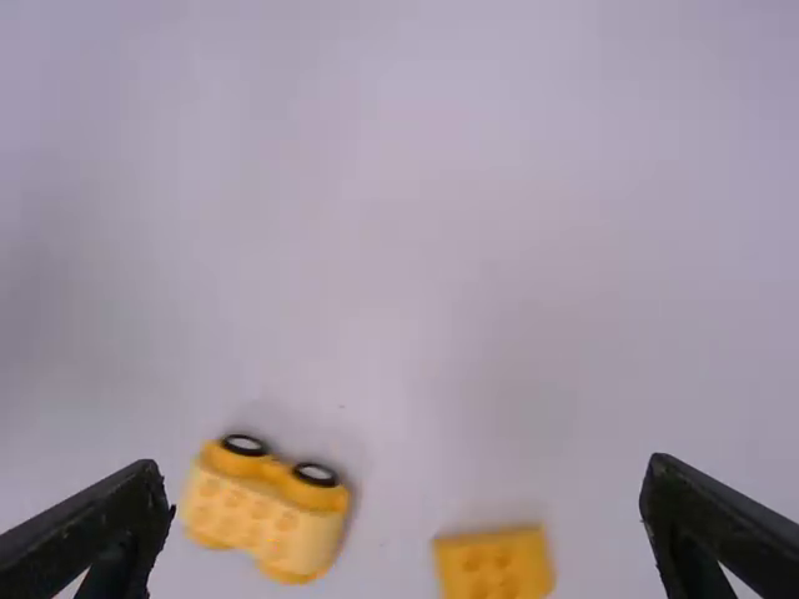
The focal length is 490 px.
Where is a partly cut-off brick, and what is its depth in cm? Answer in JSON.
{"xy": [496, 567], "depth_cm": 25.1}
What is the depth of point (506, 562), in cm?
25.2
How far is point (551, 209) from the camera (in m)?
0.280
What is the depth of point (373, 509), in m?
0.284
